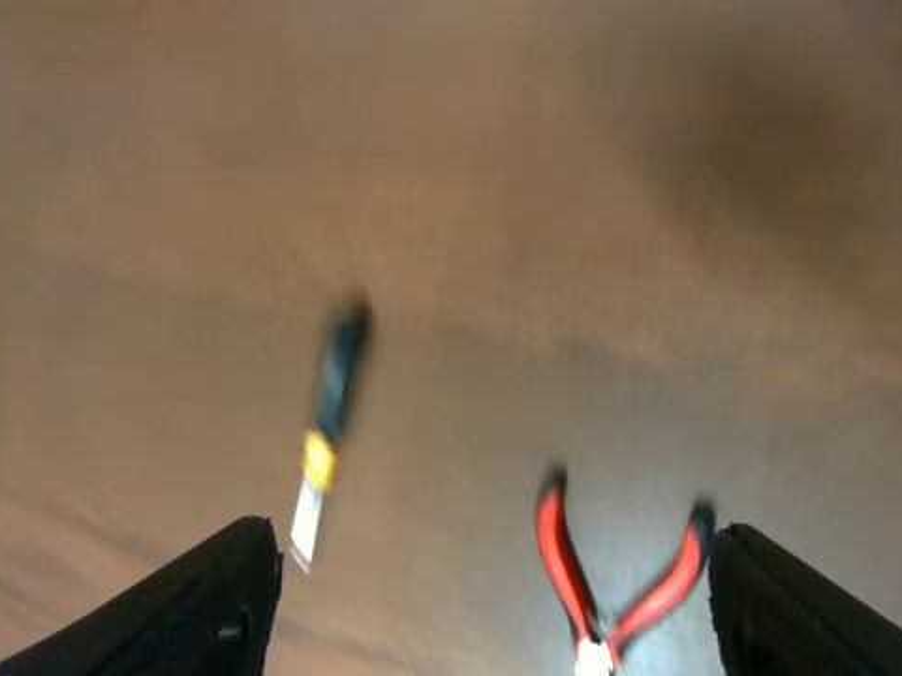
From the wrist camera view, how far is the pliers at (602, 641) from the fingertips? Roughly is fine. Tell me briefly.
Distance from the claw tips to the pliers at (602, 641) is estimated at 23 centimetres.

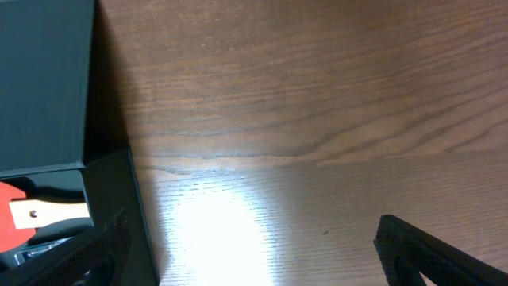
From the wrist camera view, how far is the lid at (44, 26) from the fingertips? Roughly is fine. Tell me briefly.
Distance from the claw tips to the lid at (44, 26) is estimated at 30 centimetres.

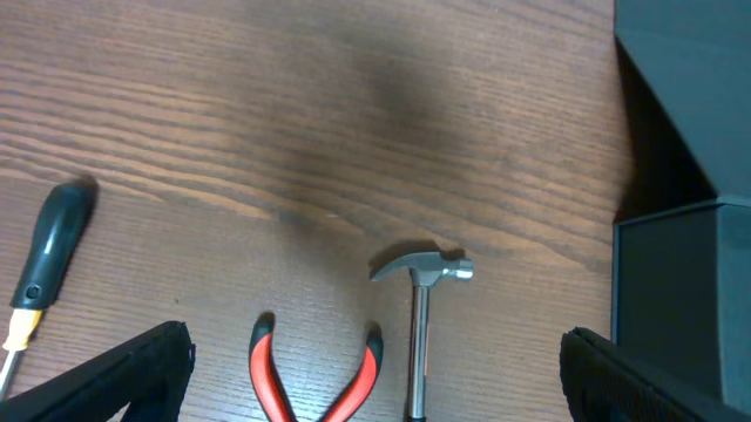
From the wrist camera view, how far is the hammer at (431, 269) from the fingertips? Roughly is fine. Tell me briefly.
Distance from the claw tips to the hammer at (431, 269) is estimated at 16 centimetres.

